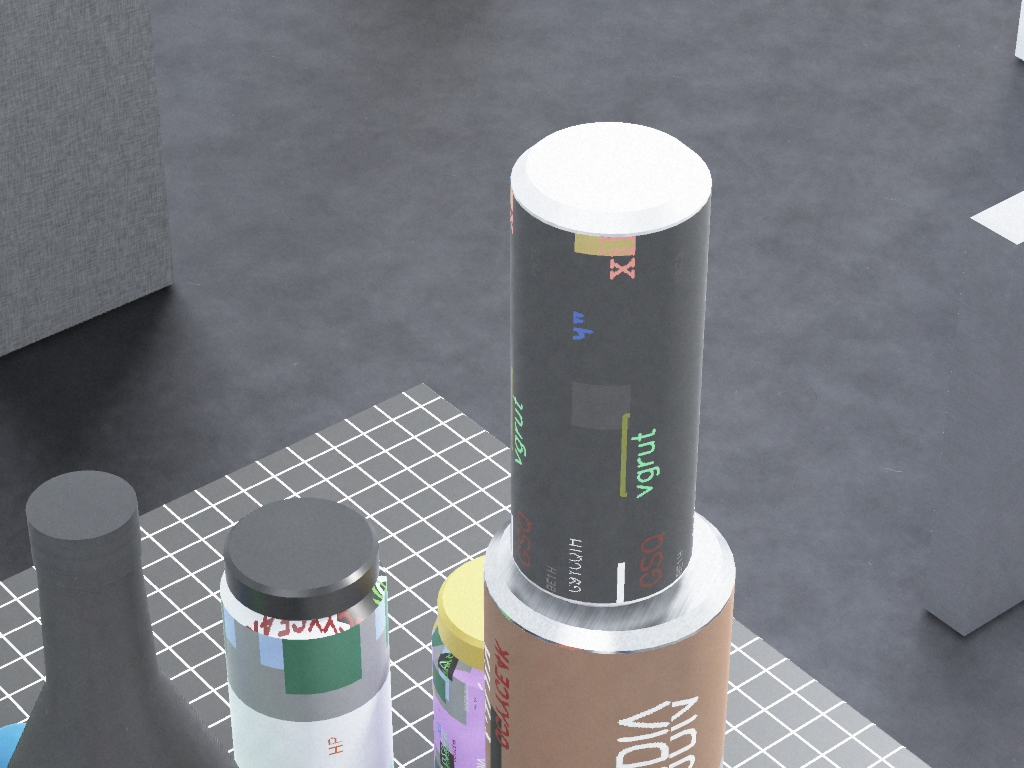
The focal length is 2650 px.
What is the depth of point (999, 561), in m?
2.405
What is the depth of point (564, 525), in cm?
73.7
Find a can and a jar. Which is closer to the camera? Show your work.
Can: at (606, 360), depth ≈ 70.0 cm
Jar: at (307, 638), depth ≈ 96.2 cm
Depths: 70.0 < 96.2
Answer: can
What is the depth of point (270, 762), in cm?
100.3
